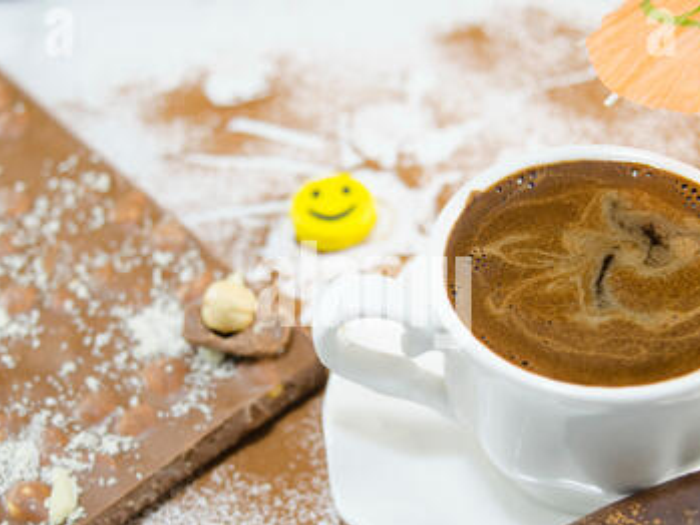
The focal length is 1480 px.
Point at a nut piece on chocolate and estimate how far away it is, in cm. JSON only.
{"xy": [237, 341], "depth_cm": 31.8}
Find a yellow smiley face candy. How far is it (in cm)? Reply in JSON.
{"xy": [333, 213], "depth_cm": 35.5}
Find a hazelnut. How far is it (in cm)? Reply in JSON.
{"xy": [229, 305], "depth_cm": 31.8}
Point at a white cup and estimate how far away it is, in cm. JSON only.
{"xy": [530, 403], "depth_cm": 25.8}
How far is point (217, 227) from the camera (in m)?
0.364
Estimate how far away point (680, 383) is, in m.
0.250
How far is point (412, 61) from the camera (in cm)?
40.1
